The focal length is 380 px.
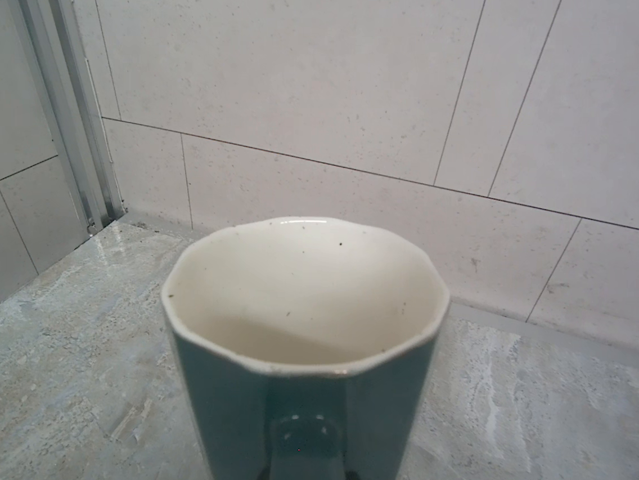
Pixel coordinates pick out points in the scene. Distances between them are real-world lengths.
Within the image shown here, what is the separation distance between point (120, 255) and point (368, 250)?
245 millimetres

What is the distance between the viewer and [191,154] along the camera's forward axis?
335 millimetres

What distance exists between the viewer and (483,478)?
18.6 centimetres

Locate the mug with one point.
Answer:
(307, 378)

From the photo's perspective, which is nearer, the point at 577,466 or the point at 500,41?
the point at 577,466

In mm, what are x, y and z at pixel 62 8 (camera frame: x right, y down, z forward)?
(-200, -167, 297)

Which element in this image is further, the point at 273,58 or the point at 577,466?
the point at 273,58

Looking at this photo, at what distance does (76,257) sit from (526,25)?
0.342m

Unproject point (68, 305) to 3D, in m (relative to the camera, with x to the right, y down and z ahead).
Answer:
(-0.176, 0.043, 0.253)

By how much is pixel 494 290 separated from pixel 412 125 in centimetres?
14.0

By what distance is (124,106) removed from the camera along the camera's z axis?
13.11 inches

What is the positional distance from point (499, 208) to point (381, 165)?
8.8 centimetres

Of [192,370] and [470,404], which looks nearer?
[192,370]

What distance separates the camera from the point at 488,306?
1.020ft

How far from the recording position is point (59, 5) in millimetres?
296

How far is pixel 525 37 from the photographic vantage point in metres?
0.229

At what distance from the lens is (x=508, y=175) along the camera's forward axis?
0.265 m

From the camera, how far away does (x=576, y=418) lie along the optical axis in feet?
0.719
